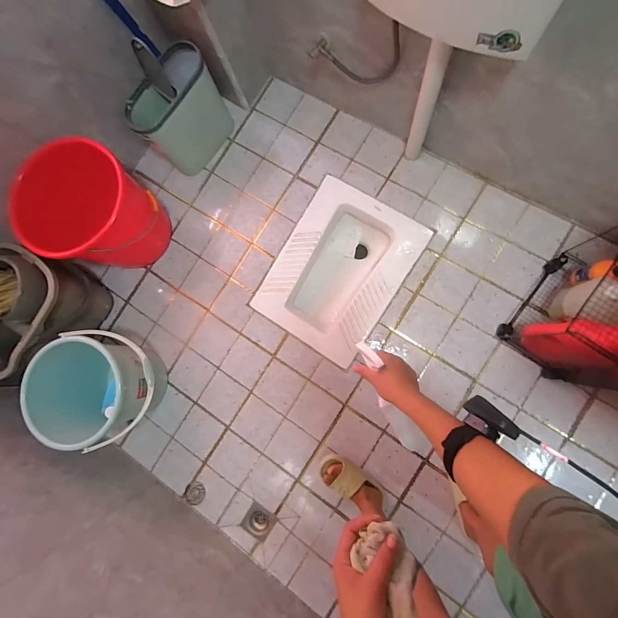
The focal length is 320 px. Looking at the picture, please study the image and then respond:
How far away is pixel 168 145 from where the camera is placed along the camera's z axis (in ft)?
3.588

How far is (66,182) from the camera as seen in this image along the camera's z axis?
0.929 m

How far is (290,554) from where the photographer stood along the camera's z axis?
106.1cm

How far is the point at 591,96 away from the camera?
712 mm

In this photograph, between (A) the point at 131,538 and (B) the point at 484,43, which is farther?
(A) the point at 131,538

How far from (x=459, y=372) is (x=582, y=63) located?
81.2cm

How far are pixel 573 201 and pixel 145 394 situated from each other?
145.5cm

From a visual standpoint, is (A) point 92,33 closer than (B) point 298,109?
Yes

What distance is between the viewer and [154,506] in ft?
3.348

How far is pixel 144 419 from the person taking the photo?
1140mm

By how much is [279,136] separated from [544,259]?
1.030 meters

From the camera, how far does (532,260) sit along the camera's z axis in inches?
42.49

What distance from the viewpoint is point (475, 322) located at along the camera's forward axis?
1.071 metres

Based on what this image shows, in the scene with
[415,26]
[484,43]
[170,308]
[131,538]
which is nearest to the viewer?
[484,43]

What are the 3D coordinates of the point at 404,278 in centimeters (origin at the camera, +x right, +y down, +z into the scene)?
(33.0, -10.4, 111.6)

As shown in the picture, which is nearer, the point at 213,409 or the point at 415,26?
the point at 415,26

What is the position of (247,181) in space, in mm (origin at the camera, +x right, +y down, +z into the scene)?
(-232, -482, 1225)

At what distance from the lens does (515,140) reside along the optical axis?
0.924 m

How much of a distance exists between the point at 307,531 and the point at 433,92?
1.370 metres

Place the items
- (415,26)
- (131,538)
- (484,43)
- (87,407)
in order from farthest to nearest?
1. (87,407)
2. (131,538)
3. (415,26)
4. (484,43)

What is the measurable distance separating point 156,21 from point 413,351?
4.498 feet

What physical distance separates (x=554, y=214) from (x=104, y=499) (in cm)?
166.5

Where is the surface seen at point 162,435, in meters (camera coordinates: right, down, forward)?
(-0.518, 0.447, 1.145)
